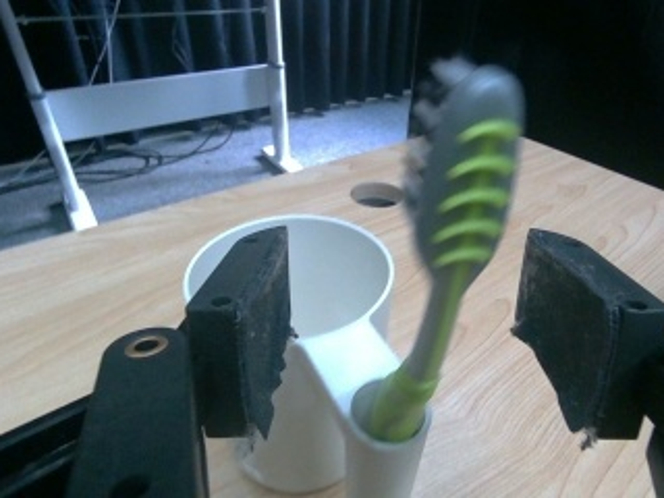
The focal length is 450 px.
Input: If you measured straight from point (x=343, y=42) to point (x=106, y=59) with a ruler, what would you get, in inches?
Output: I get 44in.
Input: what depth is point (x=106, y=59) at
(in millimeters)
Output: Approximately 1701mm.
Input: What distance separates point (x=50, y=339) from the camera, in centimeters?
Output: 27cm.
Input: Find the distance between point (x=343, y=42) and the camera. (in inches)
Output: I'd estimate 90in.
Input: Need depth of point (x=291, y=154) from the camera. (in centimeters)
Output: Somewhere near 197cm.
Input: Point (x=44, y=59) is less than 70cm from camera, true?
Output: No
